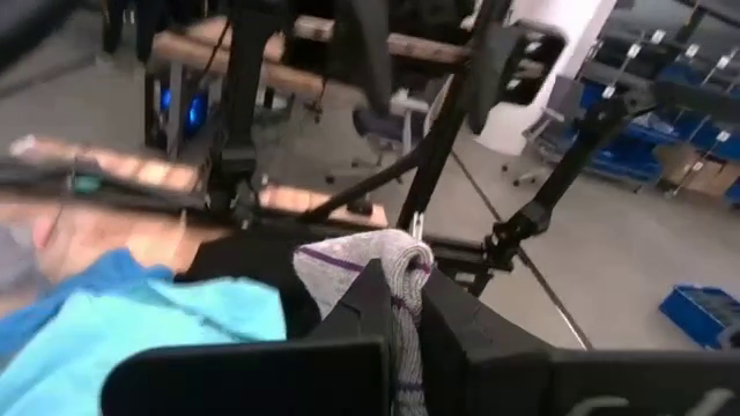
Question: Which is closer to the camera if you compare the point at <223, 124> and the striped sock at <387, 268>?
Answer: striped sock at <387, 268>

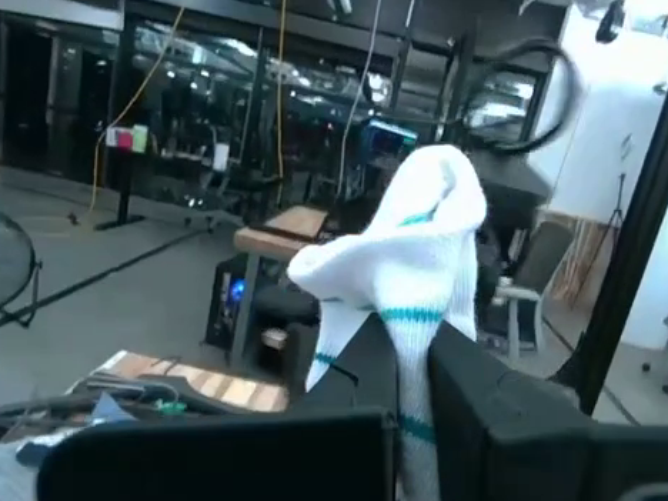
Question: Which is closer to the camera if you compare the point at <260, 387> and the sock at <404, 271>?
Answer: sock at <404, 271>

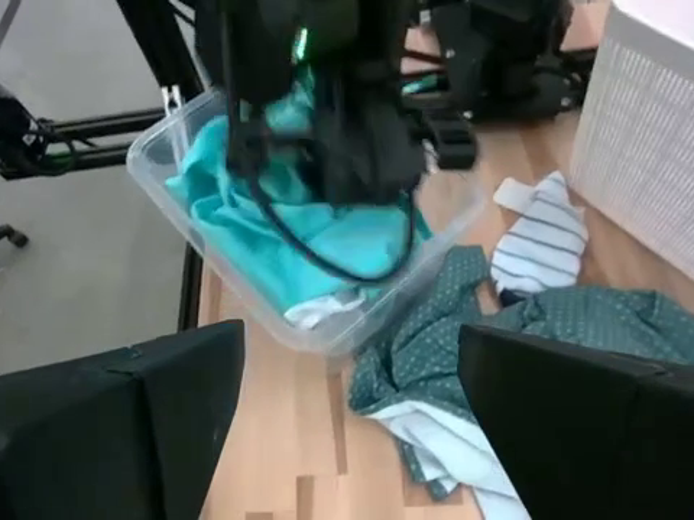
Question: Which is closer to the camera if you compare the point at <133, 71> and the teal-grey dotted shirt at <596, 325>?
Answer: teal-grey dotted shirt at <596, 325>

